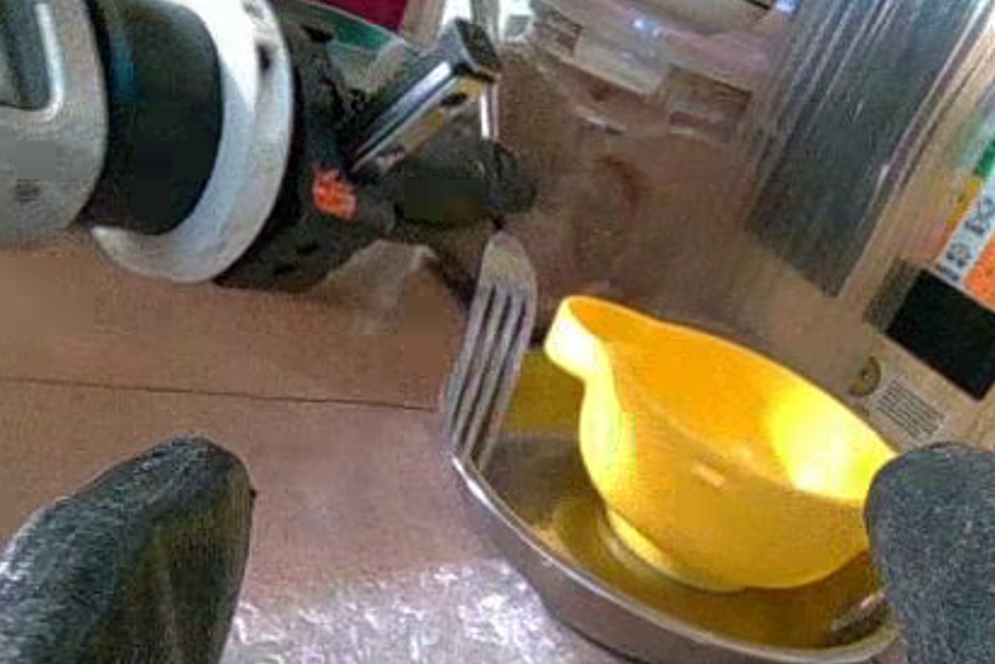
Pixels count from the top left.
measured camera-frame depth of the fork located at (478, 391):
31.3 centimeters
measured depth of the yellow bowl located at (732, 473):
27.4 centimeters
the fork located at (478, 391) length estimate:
6.9 centimeters
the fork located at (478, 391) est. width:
2.0 centimeters
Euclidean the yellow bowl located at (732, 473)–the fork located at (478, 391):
8.5 centimeters
